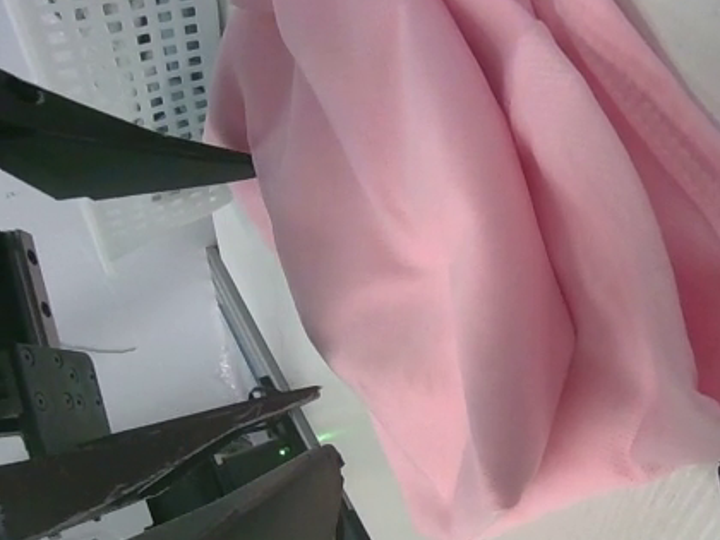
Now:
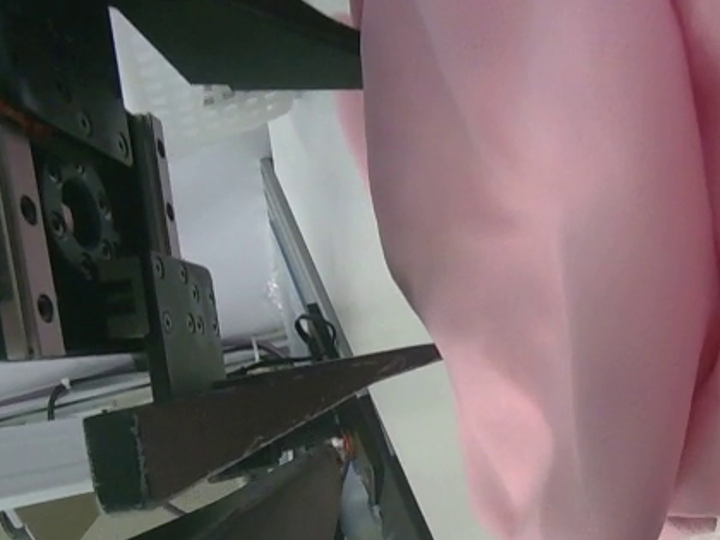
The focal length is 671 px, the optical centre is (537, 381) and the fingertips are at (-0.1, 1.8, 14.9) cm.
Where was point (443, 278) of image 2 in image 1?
[359, 329]
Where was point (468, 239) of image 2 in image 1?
[384, 289]
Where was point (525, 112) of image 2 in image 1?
[408, 189]
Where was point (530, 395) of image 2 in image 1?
[444, 399]
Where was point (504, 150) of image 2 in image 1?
[399, 217]
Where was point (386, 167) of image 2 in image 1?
[294, 248]
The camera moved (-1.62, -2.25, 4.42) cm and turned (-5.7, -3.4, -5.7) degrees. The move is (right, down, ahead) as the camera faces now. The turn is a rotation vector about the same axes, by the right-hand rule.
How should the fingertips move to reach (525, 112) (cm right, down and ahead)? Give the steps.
In image 1: (408, 189)
Lens distortion: small
Without the rotation = (408, 189) rotated by (5.7, 3.4, 5.7) degrees = (469, 106)
Disparity in x = 469 - 525 = -56 px
Pixels from centre = 469 - 537 = -68 px
Depth = (focal length × move right - pixels from centre × move ahead) / disparity = (671 × (-1.62) - (-68) × 4.42) / (-56) = (-1087.02 - (-300.56)) / (-56) = -786.46 / (-56) = 14.0 cm
Right of the camera = (x - centre x) × depth / focal length = (525 - 537) × 14.0 / 671 = -0.3 cm
Down from the camera = (y - centre y) × depth / focal length = (112 - 381) × 14.0 / 671 = -5.6 cm
From the fingertips = (right, down, depth) - fingertips = (-0.3, -5.6, 14.0) - (-0.1, 1.8, 14.9) = (-0.2, -7.4, -0.9) cm
Is that point where the fingertips would close? no
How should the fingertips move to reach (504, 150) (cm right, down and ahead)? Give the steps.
In image 1: (399, 217)
Lens distortion: small
Without the rotation = (399, 217) rotated by (5.7, 3.4, 5.7) degrees = (457, 135)
Disparity in x = 457 - 504 = -47 px
Pixels from centre = 457 - 537 = -80 px
Depth = (focal length × move right - pixels from centre × move ahead) / disparity = (671 × (-1.62) - (-80) × 4.42) / (-47) = (-1087.02 - (-353.6)) / (-47) = -733.42 / (-47) = 15.6 cm
Right of the camera = (x - centre x) × depth / focal length = (504 - 537) × 15.6 / 671 = -0.8 cm
Down from the camera = (y - centre y) × depth / focal length = (150 - 381) × 15.6 / 671 = -5.4 cm
From the fingertips = (right, down, depth) - fingertips = (-0.8, -5.4, 15.6) - (-0.1, 1.8, 14.9) = (-0.7, -7.2, 0.7) cm
Is that point where the fingertips would close? no
